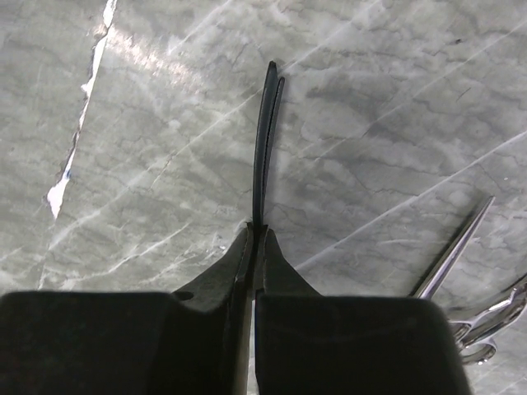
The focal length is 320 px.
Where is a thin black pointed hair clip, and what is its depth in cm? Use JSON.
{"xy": [273, 86], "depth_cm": 11.7}
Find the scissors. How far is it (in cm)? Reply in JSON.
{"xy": [474, 325], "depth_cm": 17.9}
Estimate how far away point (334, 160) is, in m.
0.132
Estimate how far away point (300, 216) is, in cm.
14.6
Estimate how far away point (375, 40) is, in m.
0.109
